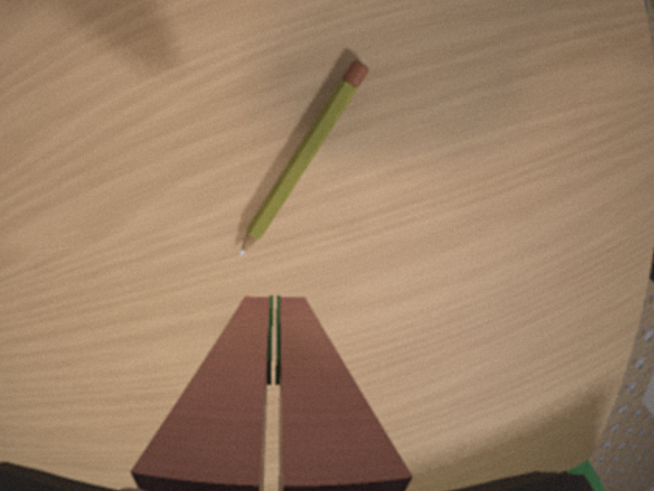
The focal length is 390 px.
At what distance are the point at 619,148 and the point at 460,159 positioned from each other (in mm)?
127

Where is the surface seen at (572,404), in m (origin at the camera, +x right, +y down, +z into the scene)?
(0.249, 0.162, 0.317)

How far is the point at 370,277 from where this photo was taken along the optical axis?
8.80 inches

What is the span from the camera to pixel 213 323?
8.99 inches

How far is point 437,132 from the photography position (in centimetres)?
19.1

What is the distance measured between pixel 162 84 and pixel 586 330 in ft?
1.145

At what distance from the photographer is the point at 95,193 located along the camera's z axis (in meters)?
0.185

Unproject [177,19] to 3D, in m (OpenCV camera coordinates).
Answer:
(-0.069, -0.107, 0.153)

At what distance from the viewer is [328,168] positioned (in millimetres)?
193

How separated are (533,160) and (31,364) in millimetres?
384

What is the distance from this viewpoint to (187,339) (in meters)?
0.232

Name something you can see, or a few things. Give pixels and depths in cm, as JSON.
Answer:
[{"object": "pencil", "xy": [305, 153], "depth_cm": 18.0}]

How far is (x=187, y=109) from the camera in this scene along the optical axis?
0.173 metres

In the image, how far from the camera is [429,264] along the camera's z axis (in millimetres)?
224
